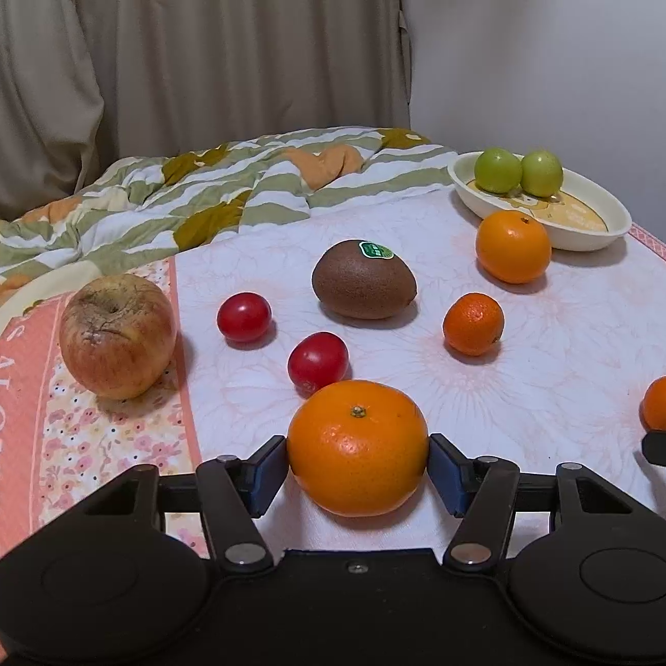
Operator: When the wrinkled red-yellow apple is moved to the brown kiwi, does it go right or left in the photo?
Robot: right
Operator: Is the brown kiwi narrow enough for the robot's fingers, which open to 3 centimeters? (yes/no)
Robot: no
